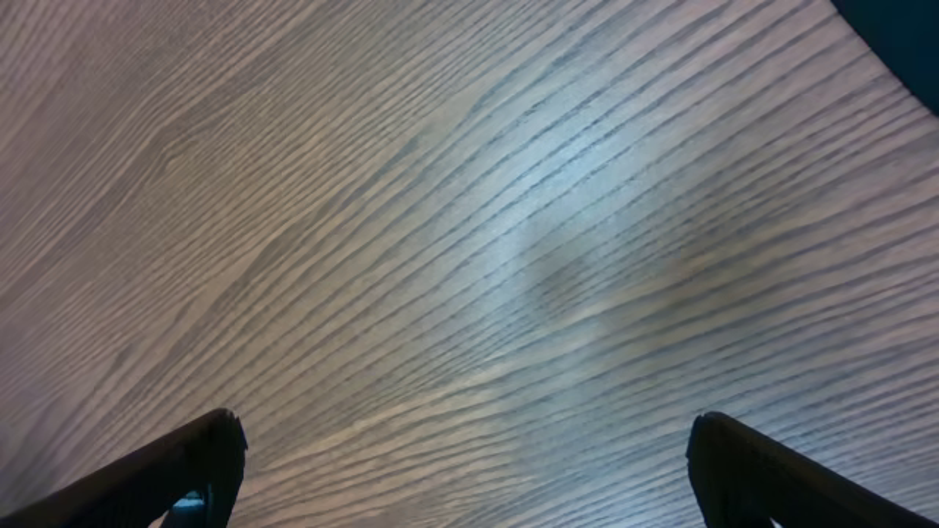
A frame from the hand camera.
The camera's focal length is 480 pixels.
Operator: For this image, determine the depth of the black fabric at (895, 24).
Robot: 180 millimeters
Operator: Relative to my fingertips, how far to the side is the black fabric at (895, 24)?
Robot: right 163 millimeters
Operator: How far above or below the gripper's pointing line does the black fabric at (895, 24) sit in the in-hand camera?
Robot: up 79 millimeters
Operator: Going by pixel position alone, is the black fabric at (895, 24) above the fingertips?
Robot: yes
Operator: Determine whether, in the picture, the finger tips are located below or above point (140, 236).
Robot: below
